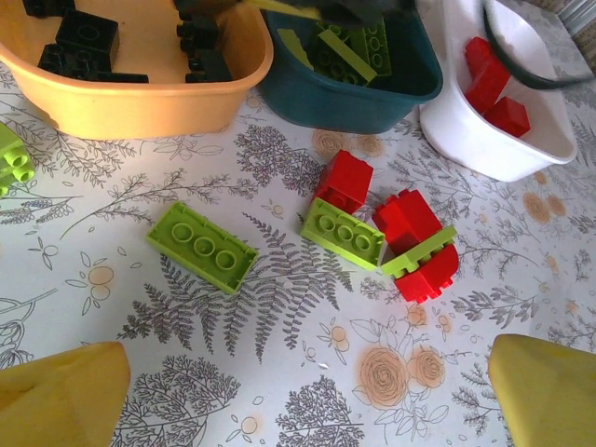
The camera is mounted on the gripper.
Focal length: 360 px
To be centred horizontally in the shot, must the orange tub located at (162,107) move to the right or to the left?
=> right
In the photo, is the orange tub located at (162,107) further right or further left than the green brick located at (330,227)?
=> left
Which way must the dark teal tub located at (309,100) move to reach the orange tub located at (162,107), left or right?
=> left
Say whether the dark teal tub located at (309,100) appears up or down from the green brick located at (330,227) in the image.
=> up
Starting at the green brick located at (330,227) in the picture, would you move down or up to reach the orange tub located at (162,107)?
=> up
